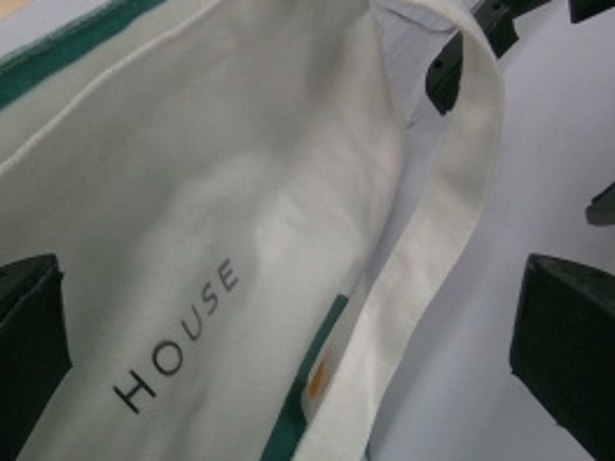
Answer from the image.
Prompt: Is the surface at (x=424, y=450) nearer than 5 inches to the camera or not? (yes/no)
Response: No.

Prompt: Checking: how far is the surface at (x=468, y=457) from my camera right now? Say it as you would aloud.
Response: Ten inches.

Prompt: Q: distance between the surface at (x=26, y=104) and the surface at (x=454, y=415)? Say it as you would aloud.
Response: Nine inches.

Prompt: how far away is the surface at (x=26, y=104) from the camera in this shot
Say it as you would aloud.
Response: Four inches.

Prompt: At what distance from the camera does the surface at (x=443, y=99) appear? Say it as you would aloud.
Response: Nine inches.

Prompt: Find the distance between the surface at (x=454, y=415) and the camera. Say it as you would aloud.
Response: Ten inches.

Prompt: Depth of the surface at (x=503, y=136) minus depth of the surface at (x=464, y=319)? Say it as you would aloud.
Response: Three inches.

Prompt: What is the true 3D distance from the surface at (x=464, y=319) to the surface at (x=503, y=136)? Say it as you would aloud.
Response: Five inches.

